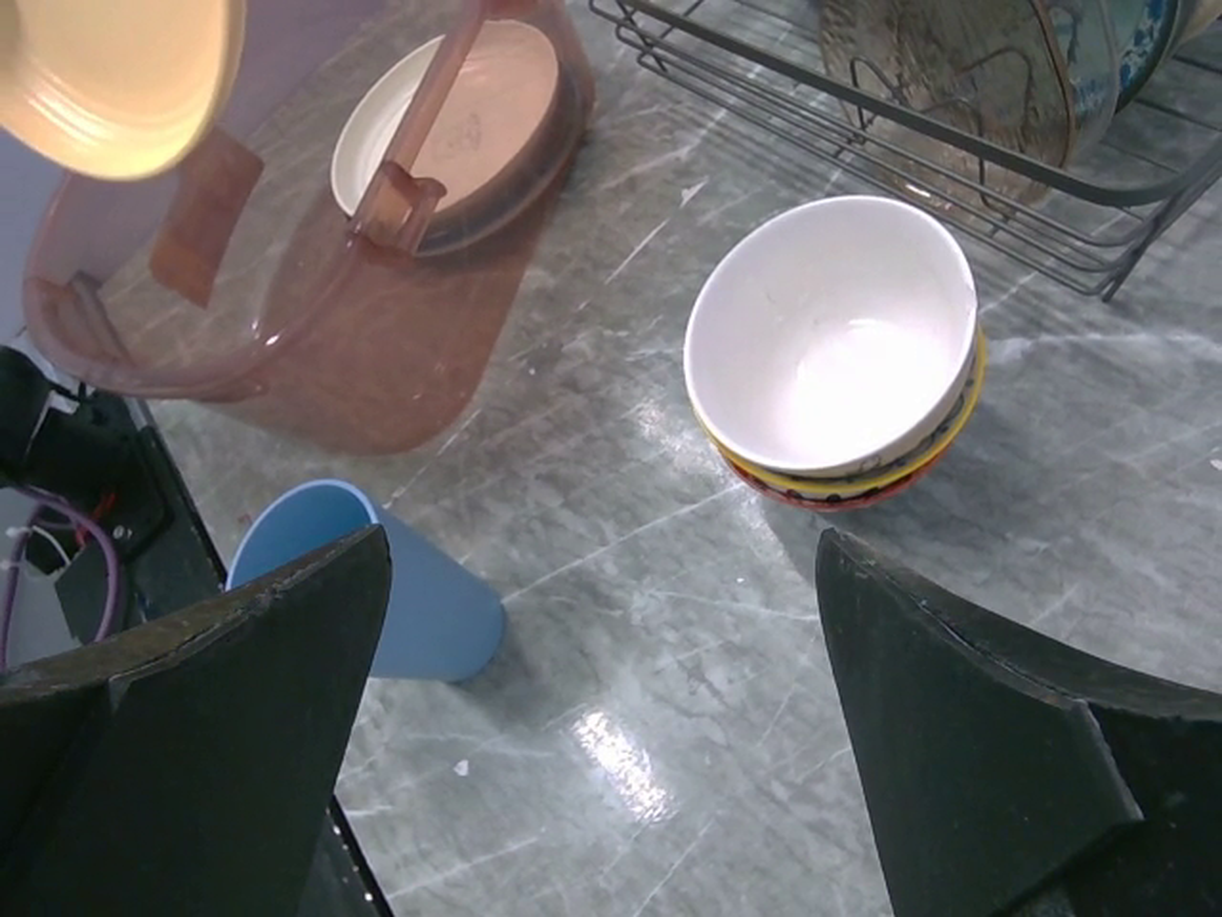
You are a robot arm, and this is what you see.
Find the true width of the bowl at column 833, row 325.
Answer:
about 115 mm
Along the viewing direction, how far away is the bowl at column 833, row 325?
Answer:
about 342 mm
